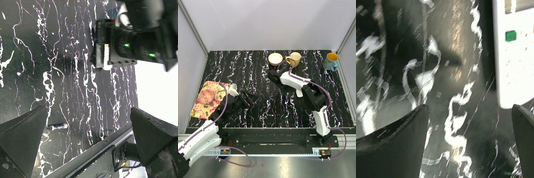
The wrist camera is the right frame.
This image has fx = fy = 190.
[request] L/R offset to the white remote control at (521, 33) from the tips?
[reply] I'd say 4.3 centimetres to the right.
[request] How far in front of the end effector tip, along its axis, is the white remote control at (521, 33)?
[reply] 6.0 centimetres ahead.
